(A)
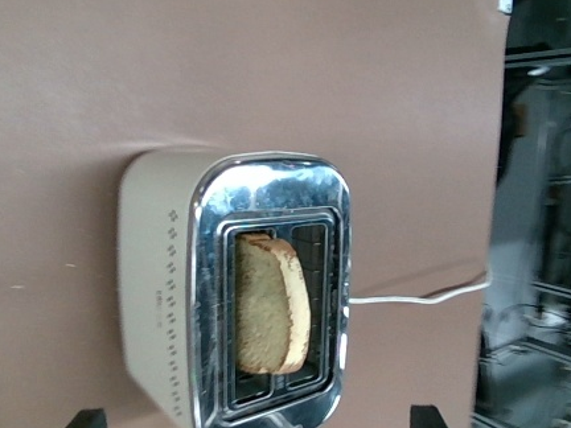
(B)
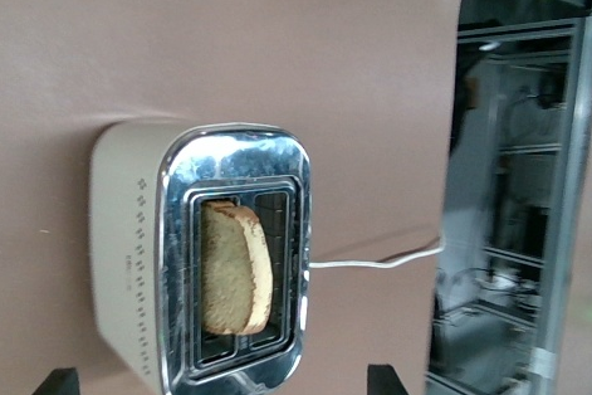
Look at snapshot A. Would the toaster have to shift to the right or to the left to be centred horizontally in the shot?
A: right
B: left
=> A
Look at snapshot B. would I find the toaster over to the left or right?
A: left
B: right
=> A
